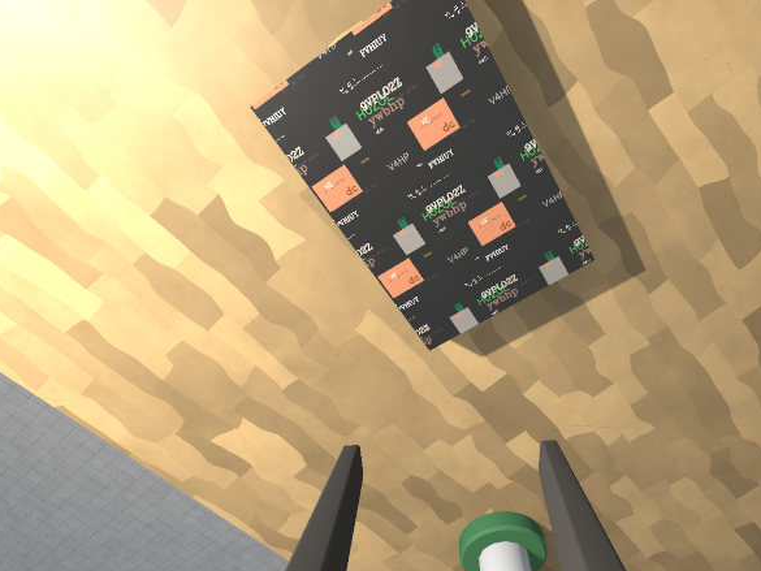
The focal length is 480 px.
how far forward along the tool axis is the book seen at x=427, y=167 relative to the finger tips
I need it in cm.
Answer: 21.1
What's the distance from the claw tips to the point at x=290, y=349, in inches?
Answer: 11.6
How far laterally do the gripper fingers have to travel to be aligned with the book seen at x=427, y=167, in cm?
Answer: left 1.1
